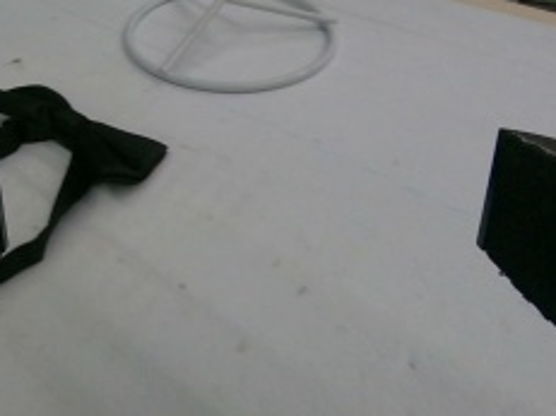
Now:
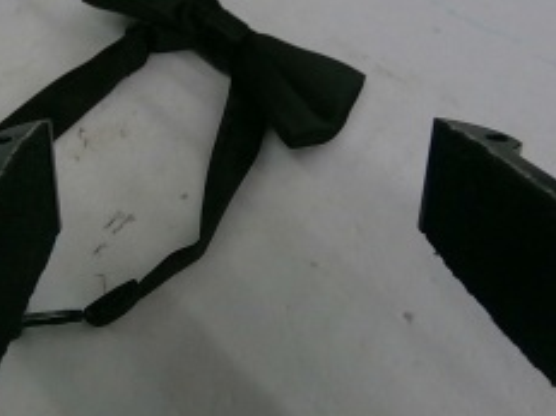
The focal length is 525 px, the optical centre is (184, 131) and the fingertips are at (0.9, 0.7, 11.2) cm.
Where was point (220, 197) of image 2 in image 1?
[55, 216]
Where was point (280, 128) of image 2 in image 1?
[101, 175]
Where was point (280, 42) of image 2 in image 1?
[107, 126]
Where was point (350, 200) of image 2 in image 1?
[150, 221]
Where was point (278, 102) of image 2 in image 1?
[101, 161]
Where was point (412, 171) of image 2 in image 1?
[195, 202]
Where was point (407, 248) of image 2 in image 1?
[187, 247]
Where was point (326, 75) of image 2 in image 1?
[136, 144]
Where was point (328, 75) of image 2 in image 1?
[138, 144]
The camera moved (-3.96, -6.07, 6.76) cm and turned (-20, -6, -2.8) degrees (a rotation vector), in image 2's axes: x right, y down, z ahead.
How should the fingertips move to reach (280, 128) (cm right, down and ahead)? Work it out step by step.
Same point in image 1: (101, 175)
Lens distortion: small
Without the rotation = (101, 175) rotated by (20, 6, 2.8) degrees = (158, -14)
Parallax in y = -14 - 128 = -142 px
Pixels from centre = -14 - 131 = -145 px
Depth = (focal length · move down - pixels from centre · move ahead) / parallax = (525 · (-6.07) - (-145) · 6.76) / (-142) = (-3186.75 - (-980.2)) / (-142) = -2206.55 / (-142) = 15.5 cm
Right of the camera = (x - centre x) · depth / focal length = (280 - 184) · 15.5 / 525 = 2.8 cm
Down from the camera = (y - centre y) · depth / focal length = (128 - 131) · 15.5 / 525 = -0.1 cm
Offset = (right, down, depth) - fingertips = (2.8, -0.1, 15.5) - (0.9, 0.7, 11.2) = (1.9, -0.8, 4.3) cm
Between the fingers? no
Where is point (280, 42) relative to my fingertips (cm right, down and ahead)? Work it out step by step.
Same point in image 1: (107, 126)
Lens distortion: small
Without the rotation = (107, 126) rotated by (20, 6, 2.8) degrees = (165, -68)
Parallax in x = 165 - 280 = -115 px
Pixels from centre = 165 - 184 = -19 px
Depth = (focal length · move right - pixels from centre · move ahead) / parallax = (525 · (-3.96) - (-19) · 6.76) / (-115) = (-2079 - (-128.44)) / (-115) = -1950.56 / (-115) = 17.0 cm
Right of the camera = (x - centre x) · depth / focal length = (280 - 184) · 17.0 / 525 = 3.1 cm
Down from the camera = (y - centre y) · depth / focal length = (42 - 131) · 17.0 / 525 = -2.9 cm
Offset = (right, down, depth) - fingertips = (3.1, -2.9, 17.0) - (0.9, 0.7, 11.2) = (2.2, -3.6, 5.8) cm
Between the fingers? no
